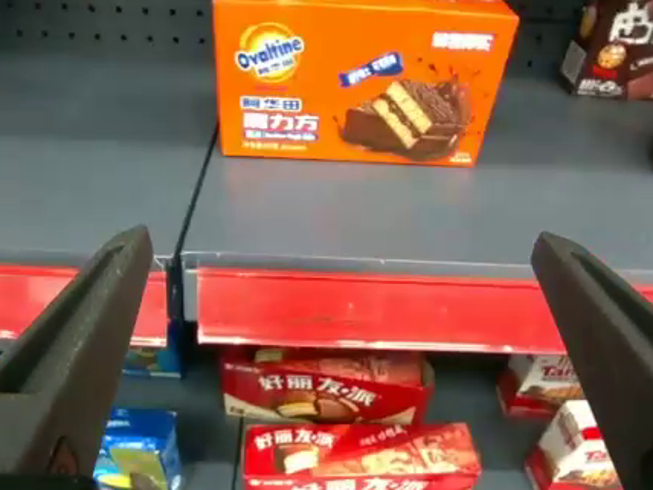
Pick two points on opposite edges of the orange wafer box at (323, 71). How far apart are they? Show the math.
Physical span ≈ 16.4 cm
Endpoints: (217, 67), (499, 80)
Span in pixels = √((499 − 217)² + (80 − 67)²) = 282 px
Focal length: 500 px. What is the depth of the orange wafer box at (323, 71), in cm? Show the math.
Depth = focal length × physical span ÷ span in pixels = 500 × 16.4 ÷ 282 = 29.1 cm
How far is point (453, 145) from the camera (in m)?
0.321
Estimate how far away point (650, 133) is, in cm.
38.9
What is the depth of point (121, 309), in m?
0.104
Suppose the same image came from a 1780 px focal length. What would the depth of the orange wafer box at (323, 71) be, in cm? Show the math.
Depth = focal length × physical span ÷ span in pixels = 1780 × 16.4 ÷ 282 = 103.5 cm
